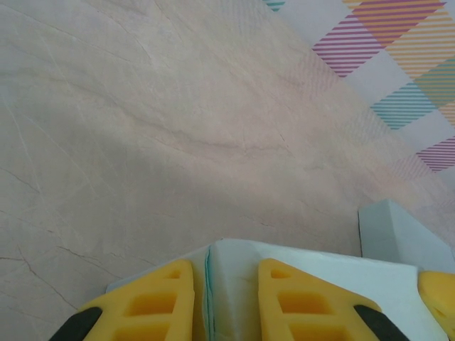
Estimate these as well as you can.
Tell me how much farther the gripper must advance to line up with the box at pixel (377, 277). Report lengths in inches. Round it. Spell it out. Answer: One inch.
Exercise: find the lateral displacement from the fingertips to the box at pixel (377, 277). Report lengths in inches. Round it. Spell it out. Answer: Right by three inches.
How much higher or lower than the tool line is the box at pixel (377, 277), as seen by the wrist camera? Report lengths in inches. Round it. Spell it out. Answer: Down by one inch.
